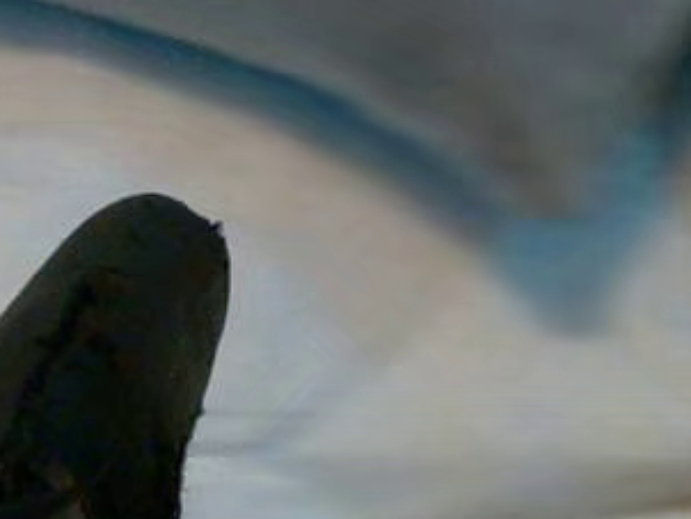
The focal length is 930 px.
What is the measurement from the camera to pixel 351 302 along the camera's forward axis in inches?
11.48

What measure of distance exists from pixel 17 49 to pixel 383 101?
0.588 ft

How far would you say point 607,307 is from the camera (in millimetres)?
278

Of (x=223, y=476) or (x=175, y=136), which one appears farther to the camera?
(x=175, y=136)

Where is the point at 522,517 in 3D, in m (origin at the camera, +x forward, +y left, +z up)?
(0.259, -0.050, -0.072)

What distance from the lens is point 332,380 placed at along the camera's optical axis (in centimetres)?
28.0

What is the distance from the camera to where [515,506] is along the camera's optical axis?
26.0 cm

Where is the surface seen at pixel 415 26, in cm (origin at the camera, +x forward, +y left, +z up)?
(26.0, -2.0, 6.7)

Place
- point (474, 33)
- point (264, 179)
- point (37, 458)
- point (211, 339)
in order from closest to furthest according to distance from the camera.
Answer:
point (37, 458)
point (211, 339)
point (474, 33)
point (264, 179)

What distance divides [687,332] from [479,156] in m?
0.08

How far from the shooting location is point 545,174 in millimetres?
264

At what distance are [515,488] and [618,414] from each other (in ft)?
0.12

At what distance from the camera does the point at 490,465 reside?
0.864 feet

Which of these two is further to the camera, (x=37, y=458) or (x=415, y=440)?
(x=415, y=440)

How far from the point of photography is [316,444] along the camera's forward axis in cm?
27.4

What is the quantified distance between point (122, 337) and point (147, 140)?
10.71 inches

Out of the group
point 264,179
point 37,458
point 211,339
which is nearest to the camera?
point 37,458

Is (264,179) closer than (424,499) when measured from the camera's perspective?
No

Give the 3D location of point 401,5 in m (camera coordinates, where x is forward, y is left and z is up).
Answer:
(0.260, -0.016, 0.073)

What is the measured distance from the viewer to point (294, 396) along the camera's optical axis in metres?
0.28

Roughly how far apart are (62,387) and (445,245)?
0.24 meters

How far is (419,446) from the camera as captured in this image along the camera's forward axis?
0.882 ft

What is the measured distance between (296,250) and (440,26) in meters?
0.09
